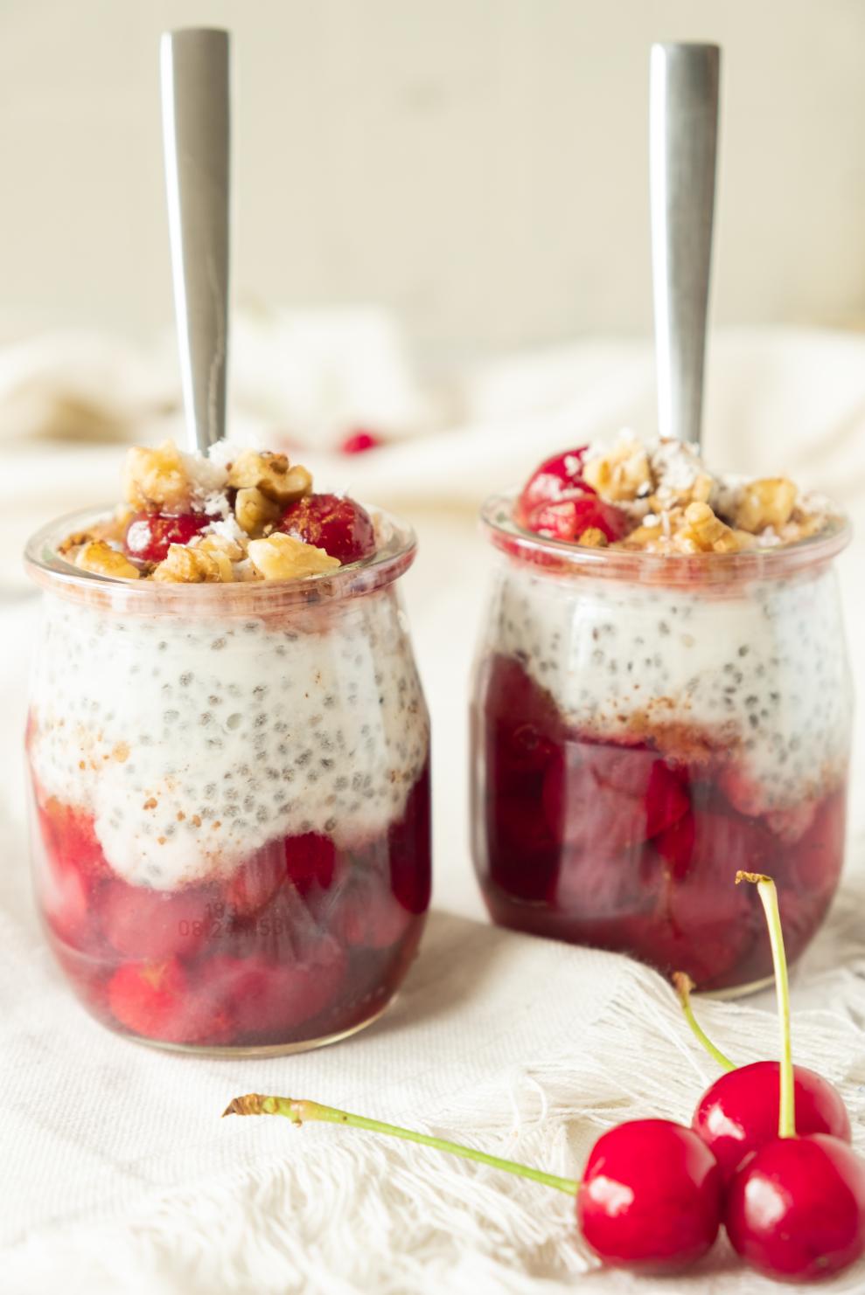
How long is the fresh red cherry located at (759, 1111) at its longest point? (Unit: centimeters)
2 cm
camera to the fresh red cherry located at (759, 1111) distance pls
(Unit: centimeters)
34 cm
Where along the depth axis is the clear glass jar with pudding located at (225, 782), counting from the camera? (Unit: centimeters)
36 cm
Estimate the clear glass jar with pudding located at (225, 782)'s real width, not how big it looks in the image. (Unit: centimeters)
7 cm
